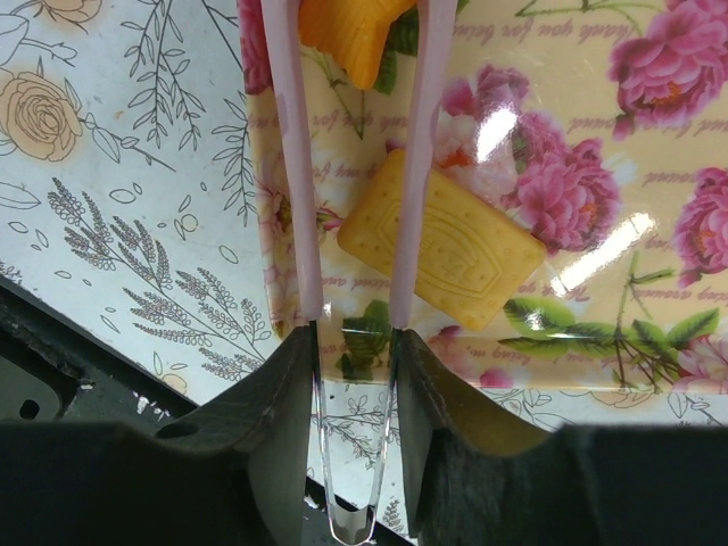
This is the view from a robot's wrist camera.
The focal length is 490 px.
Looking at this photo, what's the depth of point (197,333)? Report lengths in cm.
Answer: 18.0 centimeters
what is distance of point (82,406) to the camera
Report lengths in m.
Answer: 0.196 meters
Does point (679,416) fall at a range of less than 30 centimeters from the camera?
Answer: Yep
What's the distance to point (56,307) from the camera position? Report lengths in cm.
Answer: 18.1 centimeters
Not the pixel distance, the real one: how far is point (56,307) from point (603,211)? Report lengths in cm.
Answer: 19.2 centimeters
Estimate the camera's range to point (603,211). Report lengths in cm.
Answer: 14.7 centimeters
